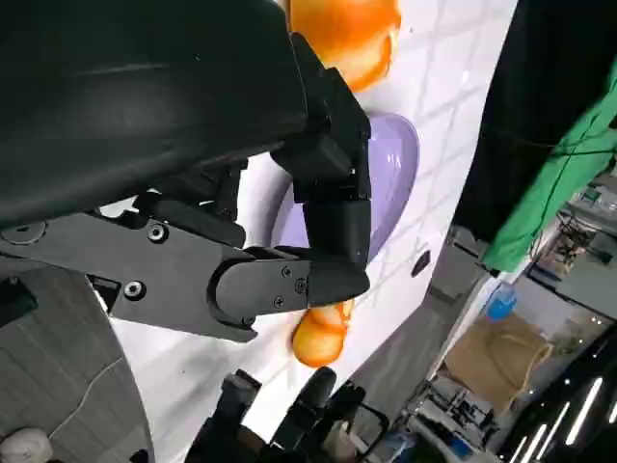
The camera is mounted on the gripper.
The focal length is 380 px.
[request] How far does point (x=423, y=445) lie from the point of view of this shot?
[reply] 481.5 centimetres
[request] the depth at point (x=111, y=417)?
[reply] 128.2 centimetres
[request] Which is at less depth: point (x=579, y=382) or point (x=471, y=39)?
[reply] point (x=471, y=39)
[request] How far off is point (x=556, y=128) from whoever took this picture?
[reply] 67.7 centimetres
